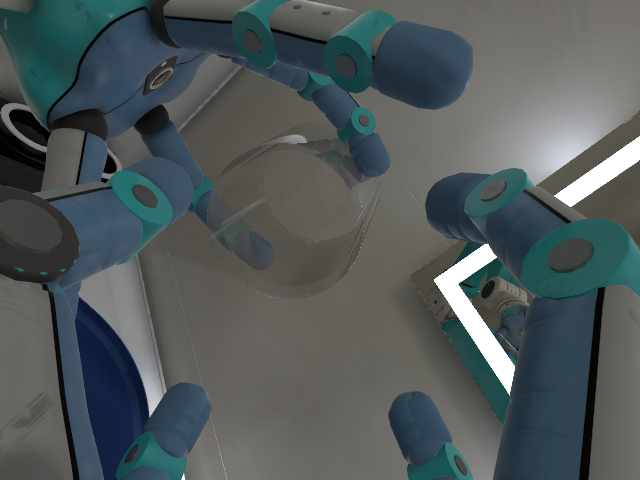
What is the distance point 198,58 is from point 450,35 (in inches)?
4.84

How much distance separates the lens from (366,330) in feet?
1.810

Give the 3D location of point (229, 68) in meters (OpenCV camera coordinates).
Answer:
(-0.176, -0.334, 0.863)

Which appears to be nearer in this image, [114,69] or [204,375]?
[114,69]

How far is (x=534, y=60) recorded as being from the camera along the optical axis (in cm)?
53.5

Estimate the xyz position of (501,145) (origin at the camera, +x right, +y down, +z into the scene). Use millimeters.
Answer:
(216, -112, 526)

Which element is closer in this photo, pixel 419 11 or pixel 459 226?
pixel 459 226

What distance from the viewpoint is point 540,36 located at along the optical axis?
540 mm

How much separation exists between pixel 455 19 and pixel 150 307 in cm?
68.1

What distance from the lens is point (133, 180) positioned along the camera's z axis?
0.284ft

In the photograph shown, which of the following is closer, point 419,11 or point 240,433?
point 240,433

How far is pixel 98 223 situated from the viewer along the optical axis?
7.1 centimetres

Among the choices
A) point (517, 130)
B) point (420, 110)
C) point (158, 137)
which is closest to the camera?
point (158, 137)

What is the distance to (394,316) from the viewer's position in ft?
1.761

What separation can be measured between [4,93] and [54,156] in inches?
30.50

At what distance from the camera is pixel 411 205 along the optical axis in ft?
1.866

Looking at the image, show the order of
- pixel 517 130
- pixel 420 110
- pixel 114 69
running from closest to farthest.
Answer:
pixel 114 69 → pixel 517 130 → pixel 420 110

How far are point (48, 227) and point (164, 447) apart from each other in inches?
3.40

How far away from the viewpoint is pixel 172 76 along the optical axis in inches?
7.02

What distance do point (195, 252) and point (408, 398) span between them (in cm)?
68.7

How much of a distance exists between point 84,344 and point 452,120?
0.492m

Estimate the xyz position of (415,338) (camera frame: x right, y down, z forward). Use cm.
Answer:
(11.1, 11.4, 51.4)

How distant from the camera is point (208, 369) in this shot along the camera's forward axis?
2.226ft
